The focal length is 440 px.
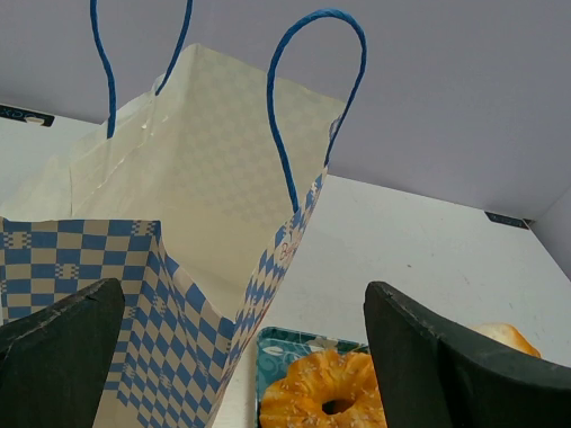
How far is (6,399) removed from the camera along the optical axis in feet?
0.259

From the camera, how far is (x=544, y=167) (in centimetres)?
94.0

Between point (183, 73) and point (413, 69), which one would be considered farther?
point (413, 69)

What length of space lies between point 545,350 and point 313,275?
393mm

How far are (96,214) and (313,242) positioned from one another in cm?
42.5

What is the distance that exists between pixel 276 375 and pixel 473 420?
446 mm

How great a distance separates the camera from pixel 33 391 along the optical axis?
89 millimetres

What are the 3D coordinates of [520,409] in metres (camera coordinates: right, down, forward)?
(0.032, 0.027, 0.061)

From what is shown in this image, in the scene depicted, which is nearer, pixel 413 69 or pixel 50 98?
pixel 50 98

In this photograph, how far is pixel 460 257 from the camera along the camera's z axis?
0.816m

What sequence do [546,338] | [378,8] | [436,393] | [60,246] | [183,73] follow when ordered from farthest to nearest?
1. [546,338]
2. [378,8]
3. [183,73]
4. [60,246]
5. [436,393]

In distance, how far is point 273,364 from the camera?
1.647ft

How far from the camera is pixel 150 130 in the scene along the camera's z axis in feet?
1.170

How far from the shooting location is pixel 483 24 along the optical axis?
0.718 meters

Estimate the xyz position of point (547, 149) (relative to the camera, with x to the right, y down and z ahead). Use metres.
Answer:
(0.516, -0.126, 0.908)

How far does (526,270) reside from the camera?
86.4cm

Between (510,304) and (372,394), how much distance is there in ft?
1.493

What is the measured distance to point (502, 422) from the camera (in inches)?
2.56

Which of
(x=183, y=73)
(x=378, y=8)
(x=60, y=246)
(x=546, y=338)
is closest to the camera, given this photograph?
(x=60, y=246)

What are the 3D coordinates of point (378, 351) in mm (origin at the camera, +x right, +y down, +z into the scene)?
(28, 41, 132)

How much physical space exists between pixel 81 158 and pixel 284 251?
13.4 centimetres

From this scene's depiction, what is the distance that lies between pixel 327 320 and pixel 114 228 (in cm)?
41.7

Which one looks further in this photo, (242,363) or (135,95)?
(135,95)
